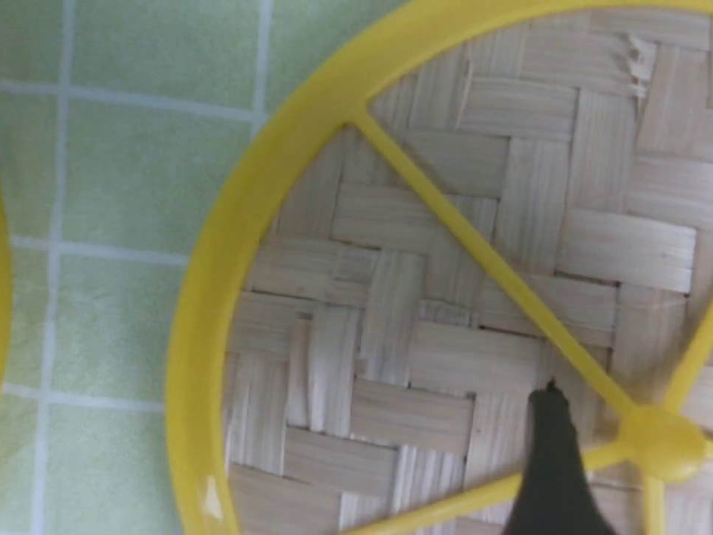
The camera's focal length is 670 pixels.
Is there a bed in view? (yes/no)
no
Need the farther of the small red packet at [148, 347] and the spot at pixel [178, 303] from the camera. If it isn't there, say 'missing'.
missing
